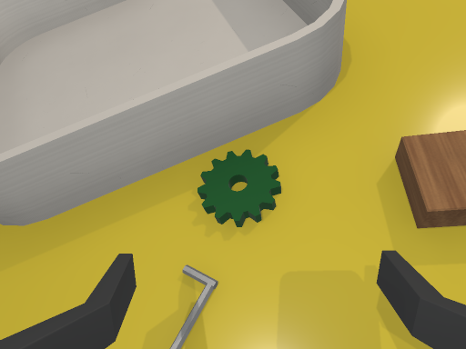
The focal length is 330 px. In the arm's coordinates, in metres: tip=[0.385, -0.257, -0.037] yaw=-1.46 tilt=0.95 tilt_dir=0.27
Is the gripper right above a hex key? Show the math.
Hex key: at (197, 305)
Spot straight below the gripper: (272, 304)
Offset right in the image ≈ -0.034 m
Offset up in the image ≈ 0.001 m
Image right, in the arm's axes = (cos(yaw), sin(yaw)) = (cos(-1.46), sin(-1.46)) = (0.111, -0.994)
Image up, in the arm's axes = (-sin(yaw), cos(yaw)) = (0.994, 0.111)
Move = offset right × image right + offset up × image up = -0.034 × (0.111, -0.994) + 0.001 × (0.994, 0.111) = (-0.003, 0.034) m
Target = tip + move = (0.385, -0.257) + (-0.003, 0.034) = (0.382, -0.223) m
Distance to move = √((-0.003)² + 0.034²) = 0.034 m
Lined up (within 0.02 m)? 0.034 ≥ 0.02, so no
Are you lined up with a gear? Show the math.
Gear: at (245, 198)
Spot straight below the gripper: (272, 304)
Offset right in the image ≈ -0.009 m
Offset up in the image ≈ 0.051 m
Image right, in the arm's axes = (cos(yaw), sin(yaw)) = (cos(-1.46), sin(-1.46)) = (0.111, -0.994)
Image up, in the arm's axes = (-sin(yaw), cos(yaw)) = (0.994, 0.111)
Move = offset right × image right + offset up × image up = -0.009 × (0.111, -0.994) + 0.051 × (0.994, 0.111) = (0.050, 0.015) m
Target = tip + move = (0.385, -0.257) + (0.050, 0.015) = (0.435, -0.242) m
Distance to move = √(0.050² + 0.015²) = 0.052 m
Lined up (within 0.02 m)? 0.052 ≥ 0.02, so no
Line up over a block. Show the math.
Block: at (434, 177)
Spot straight below the gripper: (272, 304)
Offset right in the image ≈ 0.076 m
Offset up in the image ≈ 0.045 m
Image right, in the arm's axes = (cos(yaw), sin(yaw)) = (cos(-1.46), sin(-1.46)) = (0.111, -0.994)
Image up, in the arm's axes = (-sin(yaw), cos(yaw)) = (0.994, 0.111)
Move = offset right × image right + offset up × image up = 0.076 × (0.111, -0.994) + 0.045 × (0.994, 0.111) = (0.053, -0.071) m
Target = tip + move = (0.385, -0.257) + (0.053, -0.071) = (0.438, -0.328) m
Distance to move = √(0.053² + (-0.071)²) = 0.089 m
Already lined up (within 0.02 m)? 0.089 ≥ 0.02, so no
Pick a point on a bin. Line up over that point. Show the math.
Bin: at (134, 59)
Spot straight below the gripper: (272, 304)
Offset right in the image ≈ -0.096 m
Offset up in the image ≈ 0.195 m
Image right, in the arm's axes = (cos(yaw), sin(yaw)) = (cos(-1.46), sin(-1.46)) = (0.111, -0.994)
Image up, in the arm's axes = (-sin(yaw), cos(yaw)) = (0.994, 0.111)
Move = offset right × image right + offset up × image up = -0.096 × (0.111, -0.994) + 0.195 × (0.994, 0.111) = (0.183, 0.117) m
Target = tip + move = (0.385, -0.257) + (0.183, 0.117) = (0.568, -0.140) m
Distance to move = √(0.183² + 0.117²) = 0.217 m
Already lined up (within 0.02 m)? 0.217 ≥ 0.02, so no
